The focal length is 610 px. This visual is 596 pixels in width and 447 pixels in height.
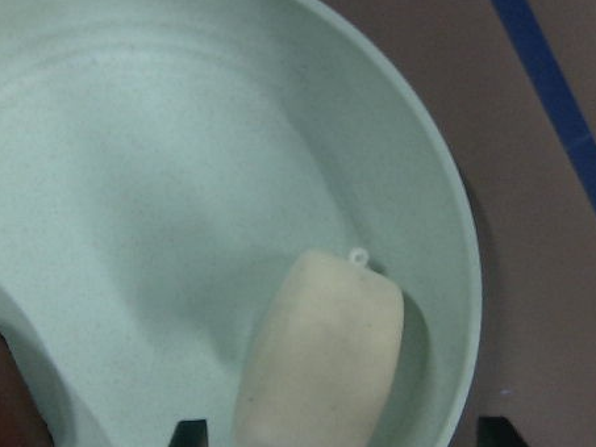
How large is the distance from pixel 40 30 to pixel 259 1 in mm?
64

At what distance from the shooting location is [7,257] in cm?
18.8

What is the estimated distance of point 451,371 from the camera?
0.178 m

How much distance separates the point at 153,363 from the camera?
7.64 inches

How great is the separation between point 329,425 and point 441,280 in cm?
5.3

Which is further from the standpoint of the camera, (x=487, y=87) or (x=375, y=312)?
(x=487, y=87)

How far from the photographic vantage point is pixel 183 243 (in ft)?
0.622

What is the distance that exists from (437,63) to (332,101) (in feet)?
0.123

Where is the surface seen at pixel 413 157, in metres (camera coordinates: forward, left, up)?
(0.173, -0.033, 0.019)

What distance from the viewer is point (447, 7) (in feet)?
0.611

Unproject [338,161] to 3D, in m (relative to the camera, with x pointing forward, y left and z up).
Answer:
(0.185, -0.012, 0.019)

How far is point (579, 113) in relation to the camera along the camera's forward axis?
19.2cm

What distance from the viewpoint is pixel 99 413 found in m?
0.195

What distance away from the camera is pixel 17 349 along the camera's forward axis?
0.191 meters

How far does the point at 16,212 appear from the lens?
0.186 meters

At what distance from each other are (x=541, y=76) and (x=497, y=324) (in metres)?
0.080

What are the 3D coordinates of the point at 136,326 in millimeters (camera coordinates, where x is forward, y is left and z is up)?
(192, 51, -33)

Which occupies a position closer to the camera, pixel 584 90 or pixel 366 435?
pixel 366 435

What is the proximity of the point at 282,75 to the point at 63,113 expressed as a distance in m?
0.067

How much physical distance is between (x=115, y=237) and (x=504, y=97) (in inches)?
5.07
